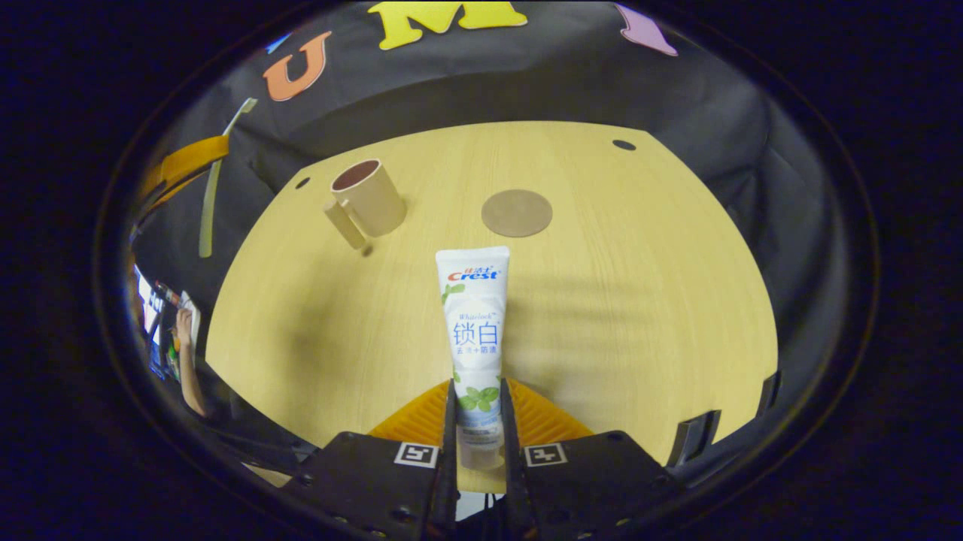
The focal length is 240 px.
> Would the cup need a longer hook than the white printed toothpaste tube to pull it in to the camera?
yes
> If the white printed toothpaste tube and the cup were lined up directly in front of the lens without changing how far each is from it, which would be at least partly hidden, the cup or the white printed toothpaste tube?
the cup
